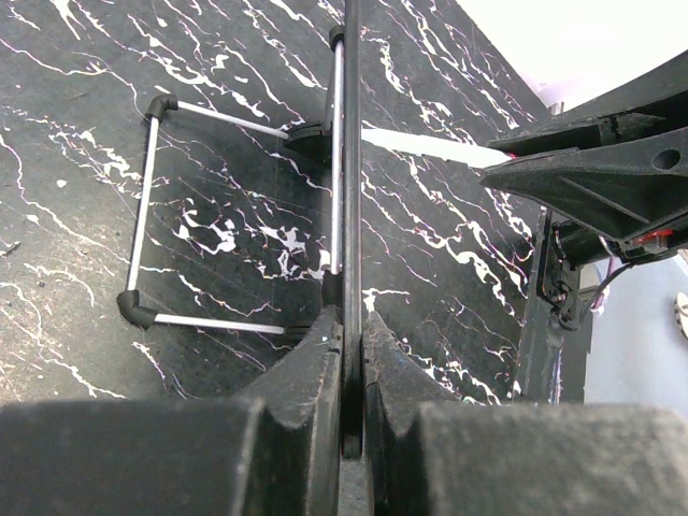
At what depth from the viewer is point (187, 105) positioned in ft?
1.112

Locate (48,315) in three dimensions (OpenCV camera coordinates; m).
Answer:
(-0.157, 0.031, 0.251)

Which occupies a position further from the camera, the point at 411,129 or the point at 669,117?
the point at 411,129

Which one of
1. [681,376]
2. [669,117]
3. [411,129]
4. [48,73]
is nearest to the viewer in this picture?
[669,117]

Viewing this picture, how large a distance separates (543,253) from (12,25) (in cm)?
54.3

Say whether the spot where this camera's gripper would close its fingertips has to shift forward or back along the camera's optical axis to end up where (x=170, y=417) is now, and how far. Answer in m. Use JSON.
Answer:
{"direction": "back", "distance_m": 0.116}

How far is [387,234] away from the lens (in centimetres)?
42.0

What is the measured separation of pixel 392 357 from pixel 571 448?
67 millimetres

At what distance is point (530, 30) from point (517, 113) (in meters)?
0.134

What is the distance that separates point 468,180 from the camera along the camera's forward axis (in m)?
0.524

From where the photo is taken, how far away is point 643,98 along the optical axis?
18.9 centimetres

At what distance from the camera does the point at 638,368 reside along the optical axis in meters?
0.634

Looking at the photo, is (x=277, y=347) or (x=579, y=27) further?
(x=579, y=27)

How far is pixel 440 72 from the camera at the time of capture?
22.09 inches

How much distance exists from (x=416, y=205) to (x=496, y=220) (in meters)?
0.129

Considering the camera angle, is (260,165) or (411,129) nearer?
(260,165)

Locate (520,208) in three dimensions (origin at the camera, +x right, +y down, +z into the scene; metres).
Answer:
(0.222, -0.063, 0.576)

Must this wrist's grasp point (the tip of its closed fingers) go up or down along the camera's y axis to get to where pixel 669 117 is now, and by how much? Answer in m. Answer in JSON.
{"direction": "up", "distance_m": 0.079}

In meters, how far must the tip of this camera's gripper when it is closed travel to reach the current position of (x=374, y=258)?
0.255

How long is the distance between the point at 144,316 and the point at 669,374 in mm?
759

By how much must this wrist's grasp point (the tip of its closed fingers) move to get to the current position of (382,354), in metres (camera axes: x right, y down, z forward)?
(0.006, 0.001, -0.050)

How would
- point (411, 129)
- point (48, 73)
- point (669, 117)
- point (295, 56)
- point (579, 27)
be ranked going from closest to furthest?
point (669, 117)
point (48, 73)
point (295, 56)
point (411, 129)
point (579, 27)

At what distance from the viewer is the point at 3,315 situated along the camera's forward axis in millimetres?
240

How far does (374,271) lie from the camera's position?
39.8cm

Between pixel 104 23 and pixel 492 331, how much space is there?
1.378 ft

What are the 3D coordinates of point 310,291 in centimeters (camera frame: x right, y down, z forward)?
(-2.5, 2.6, 35.2)

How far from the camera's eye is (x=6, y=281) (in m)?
0.245
